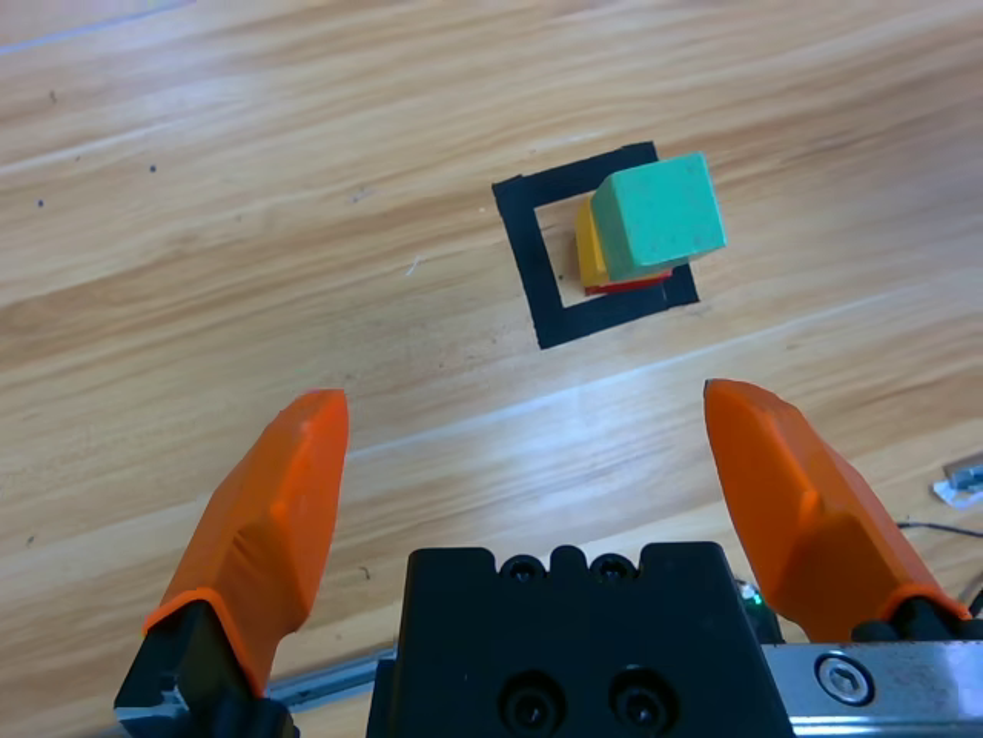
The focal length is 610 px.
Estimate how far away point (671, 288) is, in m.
0.365
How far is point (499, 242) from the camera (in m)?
0.360
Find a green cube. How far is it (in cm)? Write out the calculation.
Position in the image: (656, 211)
Edges: (599, 232), (715, 203)
Size in pixels = √((715 − 599)² + (232 − 203)²) = 120 px
Actual size ≈ 5.2 cm
Distance = focal length × actual size ÷ size in pixels = 610 × 5.2 ÷ 120 = 26.4 cm
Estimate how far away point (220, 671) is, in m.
0.080
